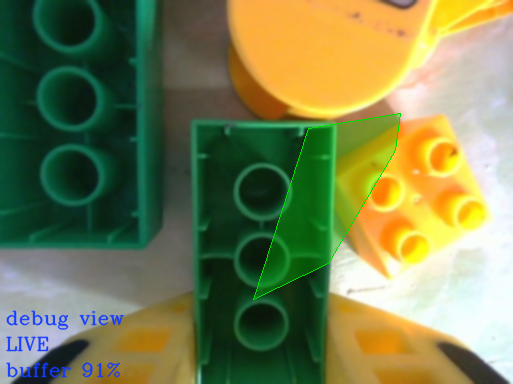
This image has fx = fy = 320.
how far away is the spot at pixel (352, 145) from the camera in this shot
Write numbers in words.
ninety-four millimetres

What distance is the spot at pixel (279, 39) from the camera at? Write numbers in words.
fifty-eight millimetres

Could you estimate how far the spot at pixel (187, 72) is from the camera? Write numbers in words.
eighty-eight millimetres

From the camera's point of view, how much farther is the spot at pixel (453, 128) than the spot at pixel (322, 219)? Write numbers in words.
twenty-one millimetres

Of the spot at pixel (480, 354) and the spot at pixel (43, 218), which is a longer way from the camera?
the spot at pixel (480, 354)

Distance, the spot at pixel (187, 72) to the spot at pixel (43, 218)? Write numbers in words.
fifty-four millimetres

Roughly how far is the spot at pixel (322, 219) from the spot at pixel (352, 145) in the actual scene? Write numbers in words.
thirty-one millimetres

